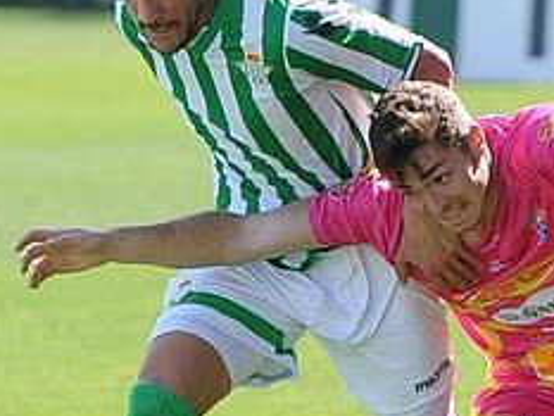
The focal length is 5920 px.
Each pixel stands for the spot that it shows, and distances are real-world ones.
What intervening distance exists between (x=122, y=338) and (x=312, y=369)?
4.74 ft

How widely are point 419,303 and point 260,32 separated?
708 millimetres

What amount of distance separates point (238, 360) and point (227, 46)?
706 mm

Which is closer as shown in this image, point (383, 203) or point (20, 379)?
point (383, 203)

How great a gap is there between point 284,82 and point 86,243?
1.00m

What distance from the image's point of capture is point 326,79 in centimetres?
1351

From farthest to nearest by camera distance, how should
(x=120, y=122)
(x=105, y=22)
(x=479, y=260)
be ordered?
1. (x=105, y=22)
2. (x=120, y=122)
3. (x=479, y=260)

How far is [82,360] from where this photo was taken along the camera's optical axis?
2358cm

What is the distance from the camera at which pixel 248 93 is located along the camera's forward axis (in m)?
13.4

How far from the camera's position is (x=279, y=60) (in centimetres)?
1332

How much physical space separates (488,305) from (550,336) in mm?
143

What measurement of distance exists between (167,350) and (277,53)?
0.73 m

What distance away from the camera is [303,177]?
535 inches

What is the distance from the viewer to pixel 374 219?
41.0ft

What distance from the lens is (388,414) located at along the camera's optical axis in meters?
13.3

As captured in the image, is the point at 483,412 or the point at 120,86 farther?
the point at 120,86

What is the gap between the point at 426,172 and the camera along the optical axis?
11.6 meters

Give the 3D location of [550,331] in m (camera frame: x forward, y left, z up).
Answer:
(12.23, -0.57, -0.26)

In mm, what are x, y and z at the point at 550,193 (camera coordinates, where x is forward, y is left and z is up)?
(12055, -557, 29)

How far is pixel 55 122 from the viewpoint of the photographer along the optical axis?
45438 millimetres

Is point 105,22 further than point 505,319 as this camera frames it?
Yes

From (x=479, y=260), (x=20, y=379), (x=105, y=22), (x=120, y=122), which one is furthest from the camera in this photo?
(x=105, y=22)

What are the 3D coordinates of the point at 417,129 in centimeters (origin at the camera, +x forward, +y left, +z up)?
(1149, -27, 15)
